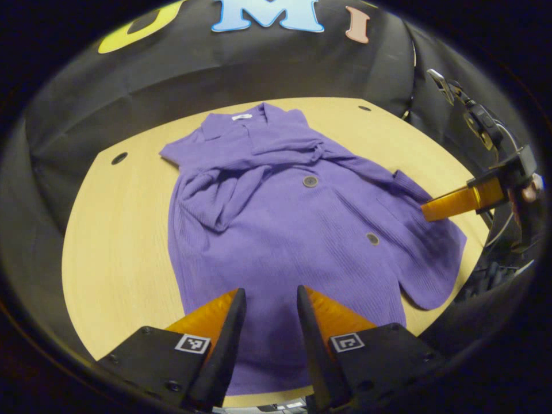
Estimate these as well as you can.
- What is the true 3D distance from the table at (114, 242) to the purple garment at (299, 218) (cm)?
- Just about 29 centimeters.
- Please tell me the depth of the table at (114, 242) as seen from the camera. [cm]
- Somewhere near 20 centimeters.
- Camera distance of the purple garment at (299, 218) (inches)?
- It's roughly 9 inches from the lens.
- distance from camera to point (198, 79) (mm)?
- Somewhere near 438 millimeters.
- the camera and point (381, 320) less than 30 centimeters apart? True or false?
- true
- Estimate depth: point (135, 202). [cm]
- It's about 26 centimeters away.
